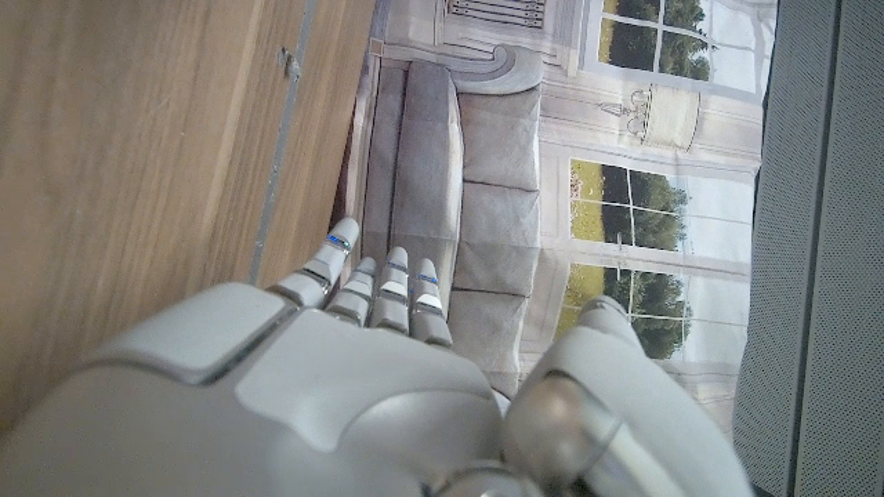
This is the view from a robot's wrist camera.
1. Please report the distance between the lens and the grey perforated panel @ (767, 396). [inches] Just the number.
44.1
